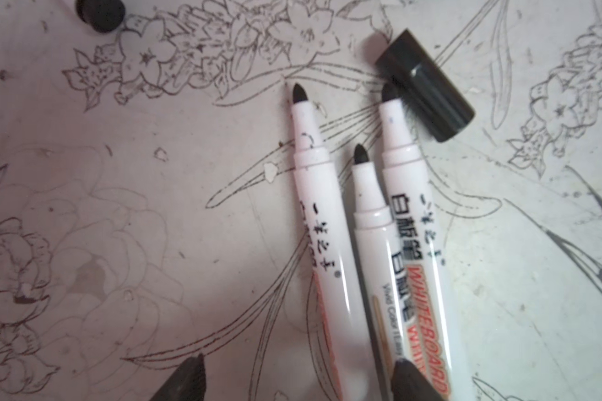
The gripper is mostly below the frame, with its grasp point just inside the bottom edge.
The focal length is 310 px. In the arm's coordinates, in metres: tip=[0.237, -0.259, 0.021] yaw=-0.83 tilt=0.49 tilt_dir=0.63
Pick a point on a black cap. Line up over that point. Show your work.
Black cap: pixel (425, 86)
Going straight down, the gripper lands at: (293, 358)
Error right in the image ≈ 0.041 m
Error up in the image ≈ 0.085 m
Image right, in the arm's axes = (cos(yaw), sin(yaw)) = (cos(-0.83), sin(-0.83)) = (0.675, -0.738)
Image up, in the arm's axes = (-sin(yaw), cos(yaw)) = (0.738, 0.675)
Move = error right × image right + error up × image up = 0.041 × (0.675, -0.738) + 0.085 × (0.738, 0.675) = (0.090, 0.027) m
Goal = tip + move = (0.237, -0.259) + (0.090, 0.027) = (0.327, -0.232) m
Distance to move = √(0.090² + 0.027²) = 0.094 m
Lined up already (within 0.02 m)? 0.094 ≥ 0.02, so no
